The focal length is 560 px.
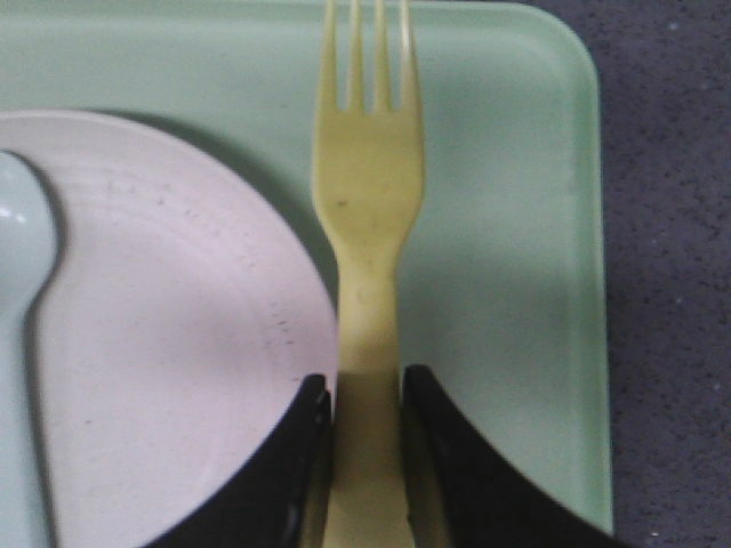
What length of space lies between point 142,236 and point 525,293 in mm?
146

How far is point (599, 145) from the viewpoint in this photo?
0.710ft

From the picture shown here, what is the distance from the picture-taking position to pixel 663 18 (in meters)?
0.24

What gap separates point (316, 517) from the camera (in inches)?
3.02

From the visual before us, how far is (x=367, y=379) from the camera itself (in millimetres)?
110

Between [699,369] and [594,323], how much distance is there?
49 millimetres

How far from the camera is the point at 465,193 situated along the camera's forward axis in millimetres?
219

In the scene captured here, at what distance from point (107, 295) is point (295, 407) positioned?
5.27 inches

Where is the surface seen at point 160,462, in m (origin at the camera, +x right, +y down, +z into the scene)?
(-0.071, 0.071, 0.200)

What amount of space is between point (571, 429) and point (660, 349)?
0.05 metres

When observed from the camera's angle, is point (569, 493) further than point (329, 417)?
Yes

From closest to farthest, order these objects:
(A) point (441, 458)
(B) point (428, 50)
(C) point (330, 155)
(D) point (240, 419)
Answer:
(A) point (441, 458), (C) point (330, 155), (D) point (240, 419), (B) point (428, 50)

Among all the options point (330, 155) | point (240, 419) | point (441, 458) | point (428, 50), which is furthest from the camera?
point (428, 50)

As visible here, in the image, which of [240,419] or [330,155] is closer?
[330,155]

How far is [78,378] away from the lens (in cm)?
20.0

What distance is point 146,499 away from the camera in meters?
0.20

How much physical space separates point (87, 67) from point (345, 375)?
17.1cm

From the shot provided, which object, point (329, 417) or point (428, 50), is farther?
point (428, 50)

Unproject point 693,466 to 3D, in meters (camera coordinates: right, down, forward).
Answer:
(0.127, 0.079, 0.217)

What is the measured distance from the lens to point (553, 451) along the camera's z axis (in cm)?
21.1

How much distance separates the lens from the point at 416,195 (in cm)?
12.3

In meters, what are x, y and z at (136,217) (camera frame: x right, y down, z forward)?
(-0.083, -0.016, 0.208)

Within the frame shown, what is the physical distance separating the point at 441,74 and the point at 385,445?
162 mm
